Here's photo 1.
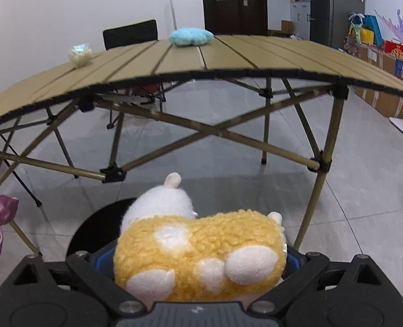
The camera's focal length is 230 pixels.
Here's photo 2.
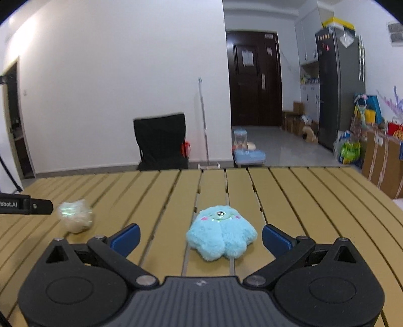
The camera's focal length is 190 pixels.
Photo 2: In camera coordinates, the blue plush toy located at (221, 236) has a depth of 22.0 centimeters.
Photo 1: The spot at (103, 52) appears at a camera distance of 61.6 centimeters.
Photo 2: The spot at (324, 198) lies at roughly 32.3 centimeters from the camera.
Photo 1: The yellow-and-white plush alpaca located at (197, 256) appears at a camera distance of 8.8 centimeters.
